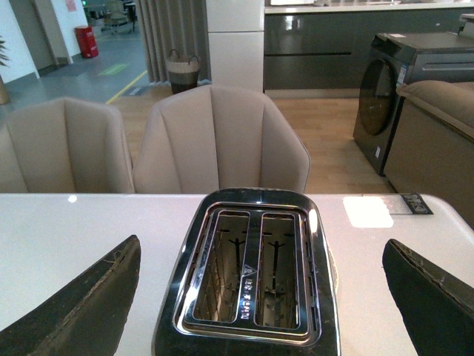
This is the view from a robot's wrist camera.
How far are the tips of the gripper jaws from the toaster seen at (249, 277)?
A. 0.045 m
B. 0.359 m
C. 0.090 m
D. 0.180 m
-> D.
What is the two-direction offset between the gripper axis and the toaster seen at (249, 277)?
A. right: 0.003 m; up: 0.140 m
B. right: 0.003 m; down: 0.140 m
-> B.
